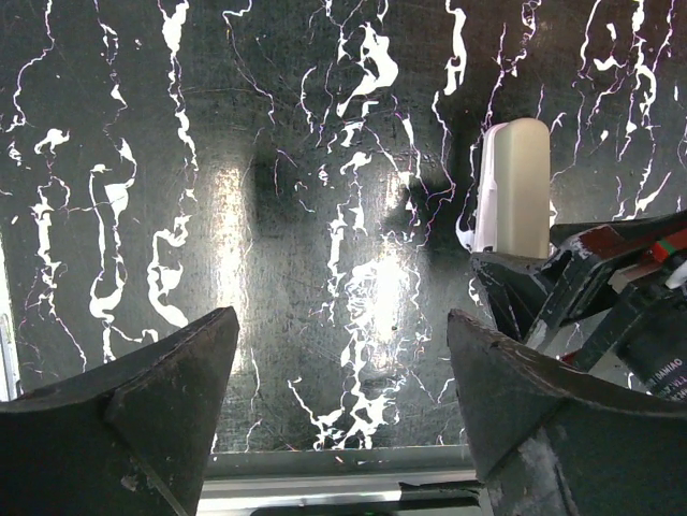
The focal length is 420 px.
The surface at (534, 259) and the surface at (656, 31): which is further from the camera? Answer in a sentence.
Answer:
The more distant is the surface at (656, 31).
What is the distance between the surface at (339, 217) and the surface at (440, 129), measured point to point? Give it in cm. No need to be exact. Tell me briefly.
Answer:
roughly 9 centimetres
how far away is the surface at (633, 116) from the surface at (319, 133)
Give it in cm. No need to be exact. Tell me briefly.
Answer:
Approximately 23 centimetres.
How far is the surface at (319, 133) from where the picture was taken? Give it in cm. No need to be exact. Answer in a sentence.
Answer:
I'd estimate 28 centimetres.
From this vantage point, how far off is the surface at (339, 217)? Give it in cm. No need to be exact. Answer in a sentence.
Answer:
The surface at (339, 217) sits about 29 centimetres away.
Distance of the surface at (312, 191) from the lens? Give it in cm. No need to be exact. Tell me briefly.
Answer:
Maybe 28 centimetres.
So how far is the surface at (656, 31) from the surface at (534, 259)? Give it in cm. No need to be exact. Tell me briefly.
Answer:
Roughly 20 centimetres in a straight line.
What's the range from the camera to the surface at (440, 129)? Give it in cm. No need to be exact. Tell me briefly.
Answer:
28 centimetres or so.
